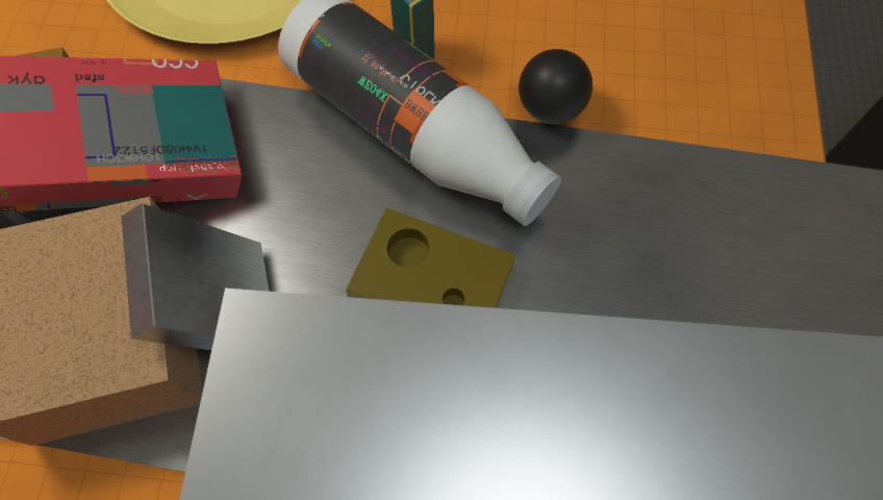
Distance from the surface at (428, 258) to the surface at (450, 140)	6 cm
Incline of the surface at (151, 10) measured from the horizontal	23 deg
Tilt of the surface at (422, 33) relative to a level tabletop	90 deg
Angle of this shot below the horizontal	66 deg
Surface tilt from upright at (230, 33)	63 deg
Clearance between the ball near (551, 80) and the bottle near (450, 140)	2 cm
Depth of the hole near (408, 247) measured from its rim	1 cm
